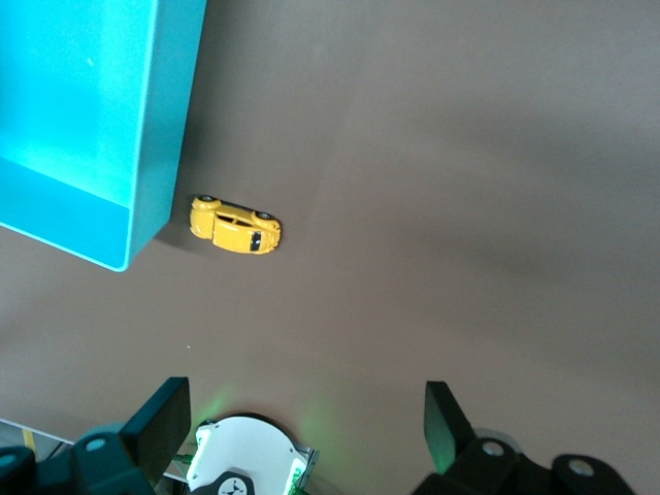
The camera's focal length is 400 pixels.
the yellow beetle car at pixel x=234, y=226 compared to the surface at x=622, y=464, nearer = The yellow beetle car at pixel x=234, y=226
the surface at x=267, y=480 compared to the surface at x=185, y=180, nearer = The surface at x=185, y=180
the surface at x=53, y=178 depth (from camera) = 18.8 inches
estimated depth of the surface at x=626, y=310 = 17.5 inches
the surface at x=642, y=213 depth (from camera) = 15.5 inches
distance from camera to the surface at x=282, y=269 = 19.2 inches
